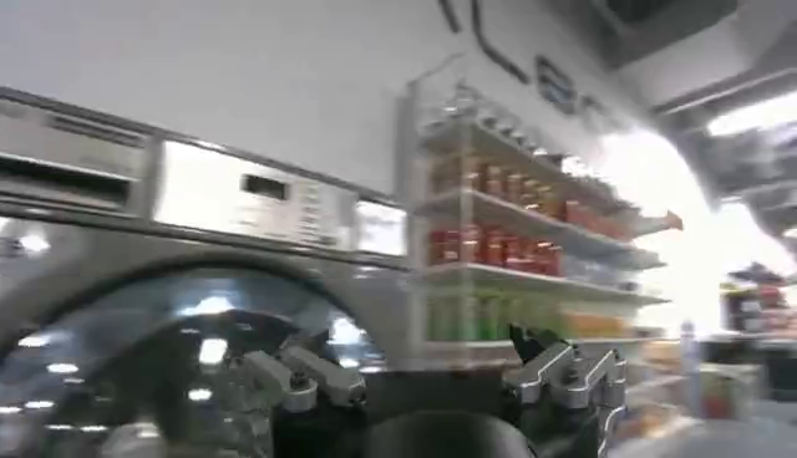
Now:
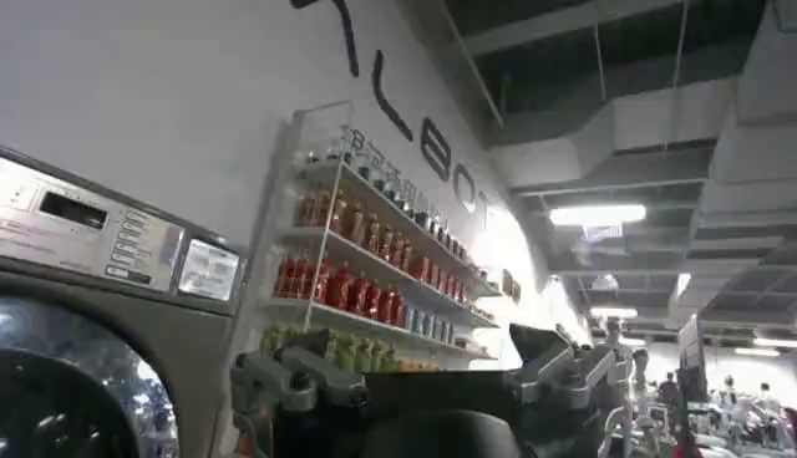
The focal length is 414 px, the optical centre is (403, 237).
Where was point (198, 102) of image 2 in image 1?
[322, 99]
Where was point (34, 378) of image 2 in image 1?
[269, 337]
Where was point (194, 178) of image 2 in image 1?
[335, 169]
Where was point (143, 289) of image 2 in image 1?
[331, 251]
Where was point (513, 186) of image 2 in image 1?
[654, 104]
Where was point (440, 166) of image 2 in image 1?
[563, 103]
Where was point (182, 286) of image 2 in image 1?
[361, 246]
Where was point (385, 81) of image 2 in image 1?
[487, 27]
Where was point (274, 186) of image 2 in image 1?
[403, 161]
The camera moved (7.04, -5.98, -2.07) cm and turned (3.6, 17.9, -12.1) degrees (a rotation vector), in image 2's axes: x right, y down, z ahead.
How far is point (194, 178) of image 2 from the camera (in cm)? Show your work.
Match in image 1: (335, 169)
Lens distortion: small
With the camera's turn undone = (335, 169) rotated by (-3.6, -17.9, 12.1) degrees = (208, 162)
Disparity in y = 162 − 178 = -16 px
Pixels from centre = 162 − 237 = -75 px
Depth = (focal length × move down − pixels from centre × move ahead) / disparity = (414 × (-5.98) − (-75) × (-2.07)) / (-16) = (-2475.72 − 155.25) / (-16) = -2630.97 / (-16) = 164.4 cm
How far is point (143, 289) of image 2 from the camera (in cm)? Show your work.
Match in image 1: (331, 251)
Lens distortion: small
With the camera's turn undone = (331, 251) rotated by (-3.6, -17.9, 12.1) degrees = (181, 248)
Disparity in y = 248 − 289 = -41 px
Pixels from centre = 248 − 237 = 11 px
Depth = (focal length × move down − pixels from centre × move ahead) / disparity = (414 × (-5.98) − 11 × (-2.07)) / (-41) = (-2475.72 − (-22.77)) / (-41) = -2452.95 / (-41) = 59.8 cm
